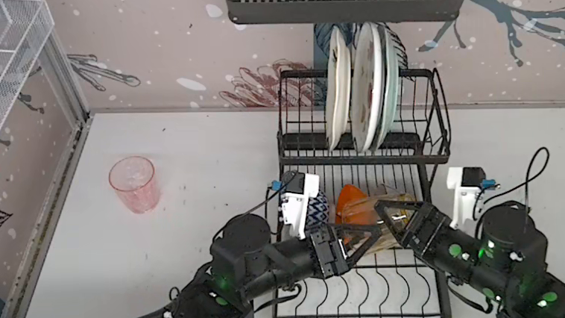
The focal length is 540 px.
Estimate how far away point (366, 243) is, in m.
0.717
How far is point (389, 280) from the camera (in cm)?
93.8
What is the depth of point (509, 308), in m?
0.622
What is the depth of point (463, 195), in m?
0.736
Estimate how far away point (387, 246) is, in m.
0.764
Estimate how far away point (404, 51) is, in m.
1.177
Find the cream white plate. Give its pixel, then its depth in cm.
(338, 64), 76.2 cm
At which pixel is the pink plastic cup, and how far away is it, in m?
(137, 178), 1.031 m
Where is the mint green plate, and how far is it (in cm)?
(381, 55), 76.7 cm
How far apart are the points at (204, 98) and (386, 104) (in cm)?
61.2
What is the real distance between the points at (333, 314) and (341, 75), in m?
0.402
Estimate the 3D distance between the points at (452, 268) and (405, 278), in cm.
26.2
